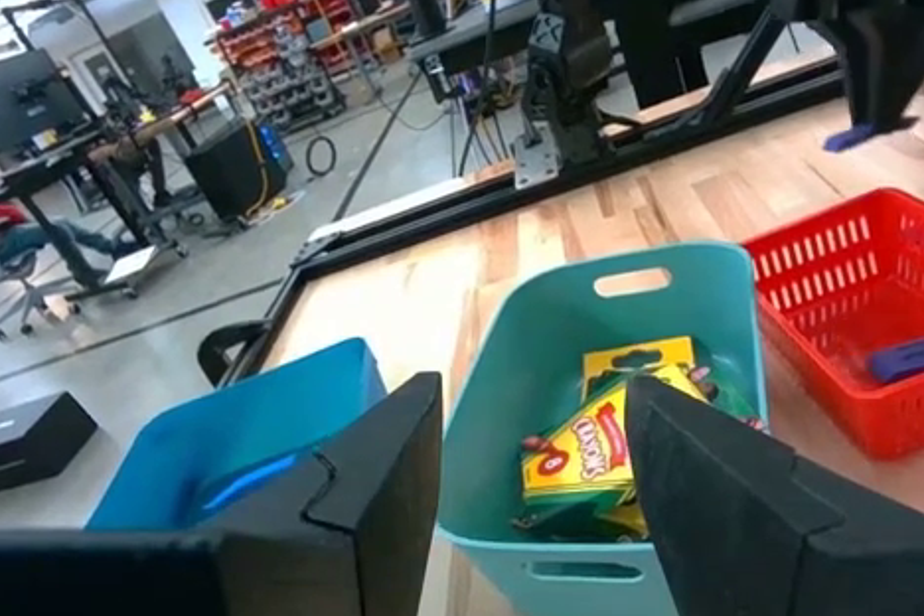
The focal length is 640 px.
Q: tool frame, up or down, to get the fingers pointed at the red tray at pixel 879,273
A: Move down.
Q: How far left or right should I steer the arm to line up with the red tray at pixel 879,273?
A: Maybe 23 cm to the right.
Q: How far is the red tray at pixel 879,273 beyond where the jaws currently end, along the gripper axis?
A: 27 cm or so.
